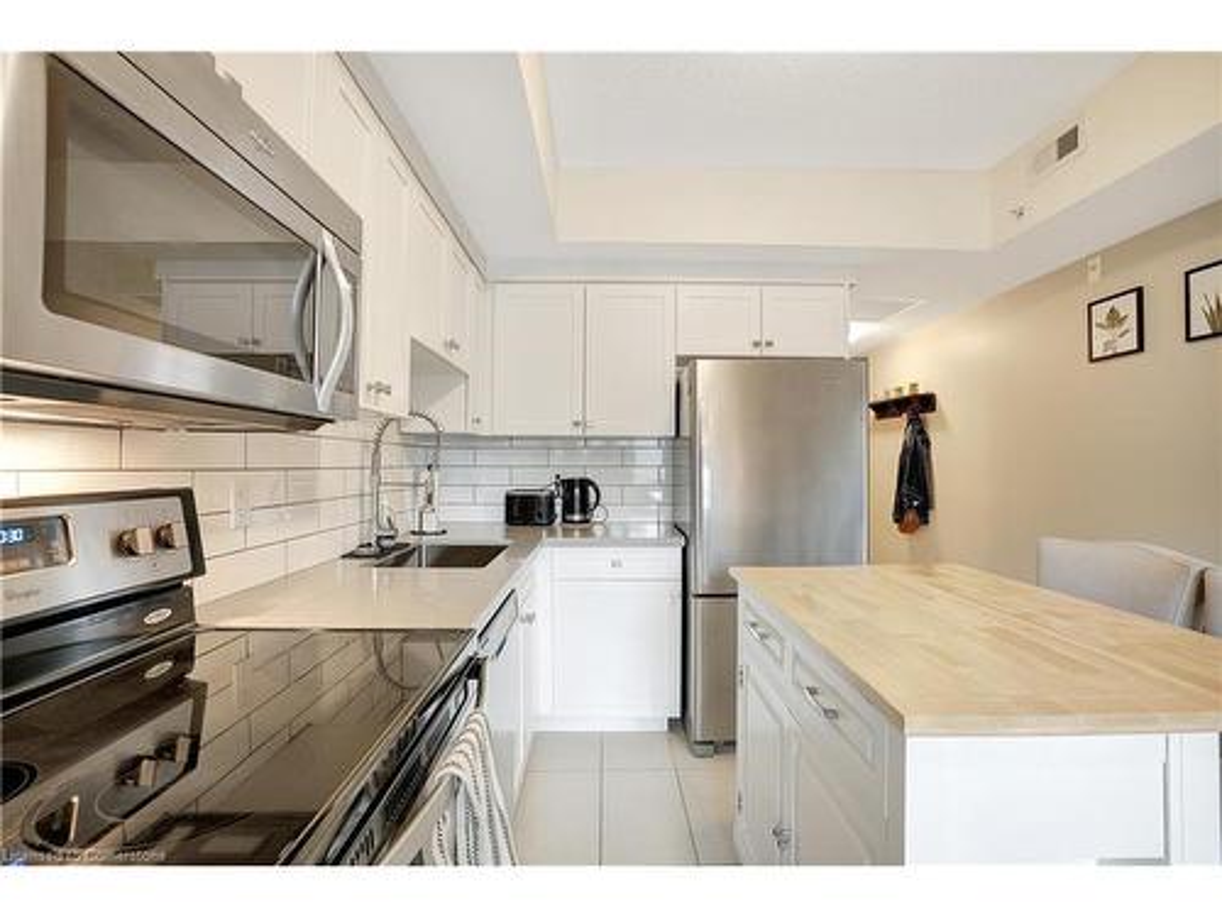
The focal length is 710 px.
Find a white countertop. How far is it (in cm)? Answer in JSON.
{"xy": [414, 588], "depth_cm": 203.3}
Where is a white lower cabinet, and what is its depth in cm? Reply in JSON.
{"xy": [761, 771], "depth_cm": 195.7}
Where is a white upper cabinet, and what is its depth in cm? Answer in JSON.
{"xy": [387, 287], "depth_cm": 216.1}
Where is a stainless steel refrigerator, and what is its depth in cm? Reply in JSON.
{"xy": [758, 497], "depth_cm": 313.7}
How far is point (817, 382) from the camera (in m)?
3.192
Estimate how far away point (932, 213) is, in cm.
328.5
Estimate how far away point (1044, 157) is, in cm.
290.2
